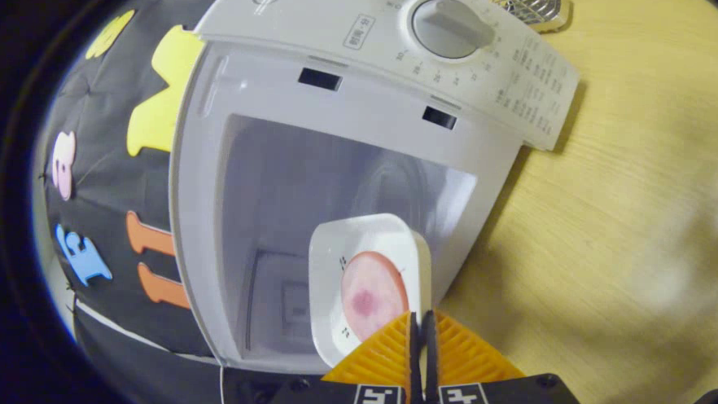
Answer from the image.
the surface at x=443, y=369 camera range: 7.5 cm
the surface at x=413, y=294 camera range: 13.1 cm
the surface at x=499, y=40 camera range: 11.5 cm
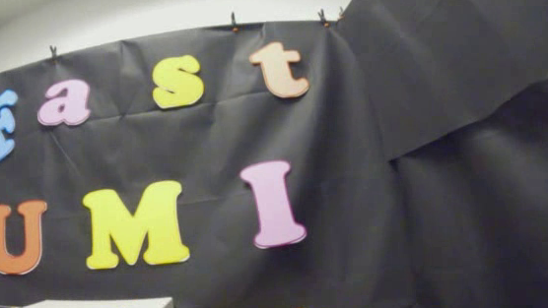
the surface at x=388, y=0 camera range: 101.9 cm
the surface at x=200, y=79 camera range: 118.1 cm
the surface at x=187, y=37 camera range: 124.7 cm
